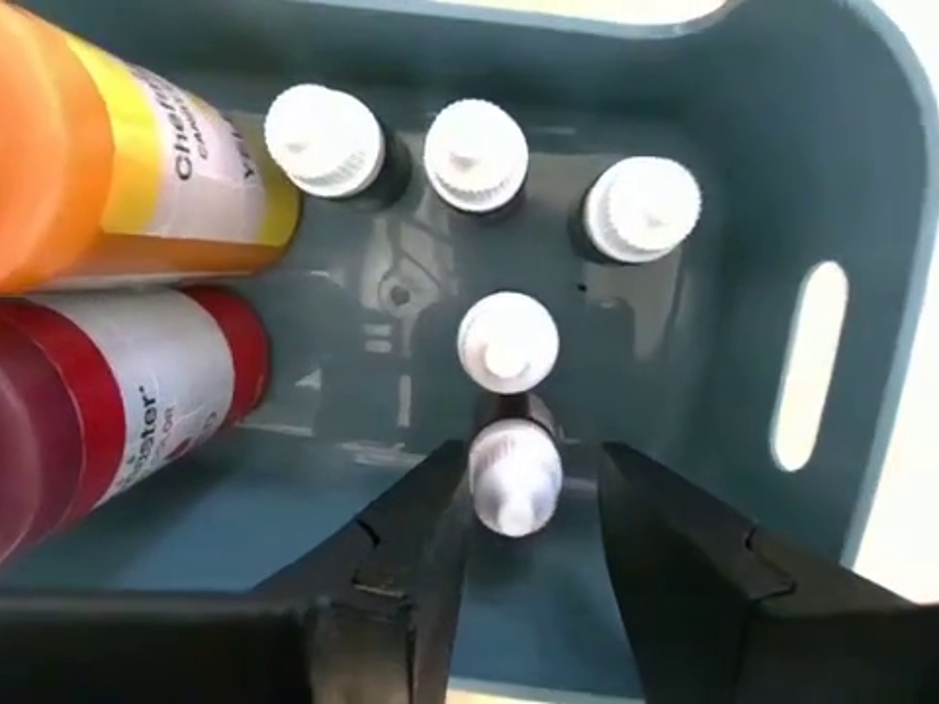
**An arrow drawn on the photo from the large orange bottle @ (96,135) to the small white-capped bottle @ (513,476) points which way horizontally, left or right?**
right

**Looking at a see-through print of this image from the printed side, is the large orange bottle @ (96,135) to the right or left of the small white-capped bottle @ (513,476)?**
left

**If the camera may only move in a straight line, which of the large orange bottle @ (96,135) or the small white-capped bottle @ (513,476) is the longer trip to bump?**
the small white-capped bottle

